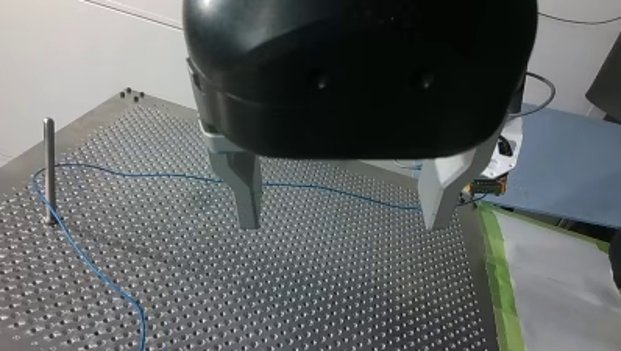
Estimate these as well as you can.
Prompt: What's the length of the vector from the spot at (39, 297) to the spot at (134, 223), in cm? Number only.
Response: 17.4

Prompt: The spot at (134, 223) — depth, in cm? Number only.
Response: 69.2

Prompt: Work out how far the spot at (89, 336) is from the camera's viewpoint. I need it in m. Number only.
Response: 0.516

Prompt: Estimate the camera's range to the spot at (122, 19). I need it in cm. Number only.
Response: 146.1

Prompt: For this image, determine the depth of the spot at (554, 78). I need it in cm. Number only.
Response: 137.7

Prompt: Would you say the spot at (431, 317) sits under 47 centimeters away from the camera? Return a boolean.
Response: false

